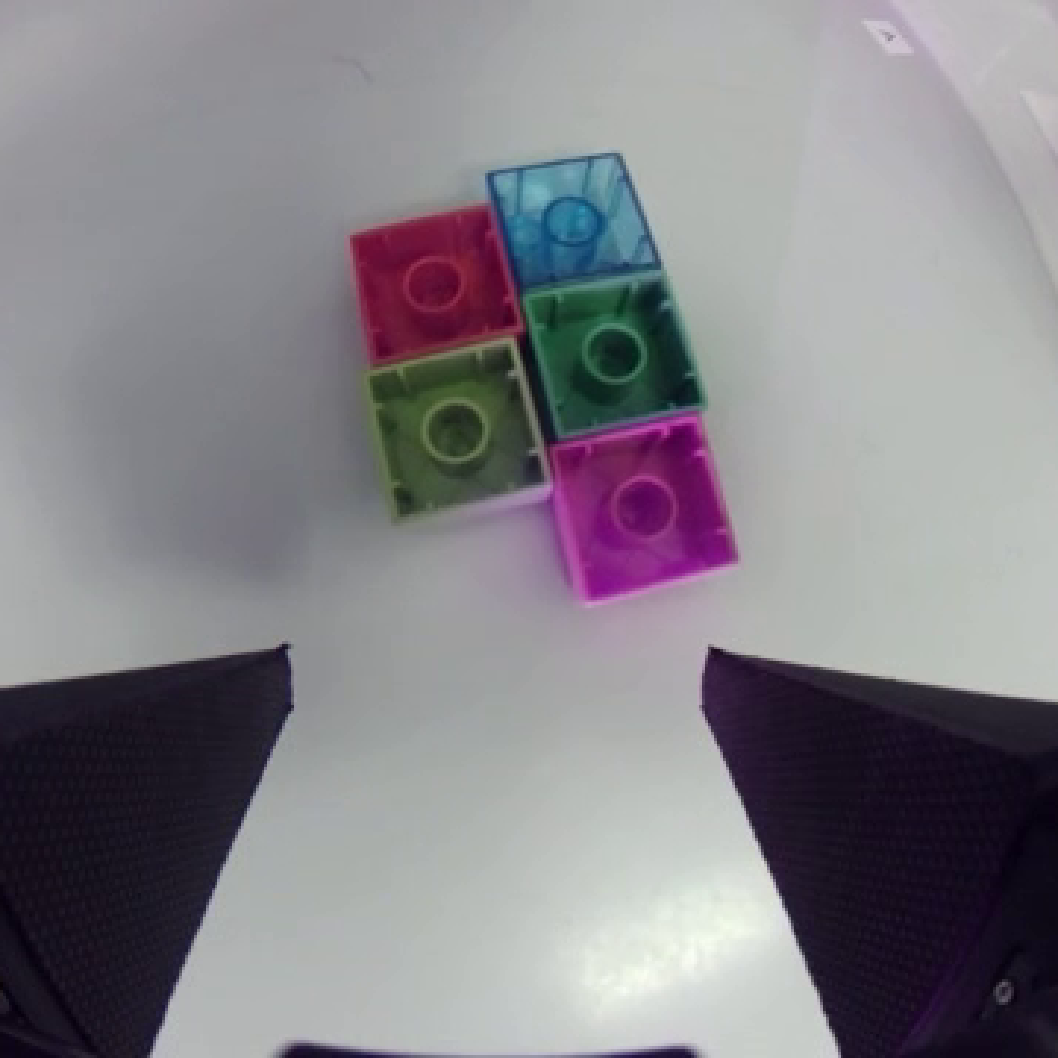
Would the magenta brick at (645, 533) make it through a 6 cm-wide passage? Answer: Yes
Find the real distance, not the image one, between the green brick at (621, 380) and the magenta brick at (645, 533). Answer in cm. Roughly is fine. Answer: 3 cm
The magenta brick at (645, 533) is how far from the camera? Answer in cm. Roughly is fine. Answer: 13 cm
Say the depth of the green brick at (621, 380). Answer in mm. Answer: 131 mm
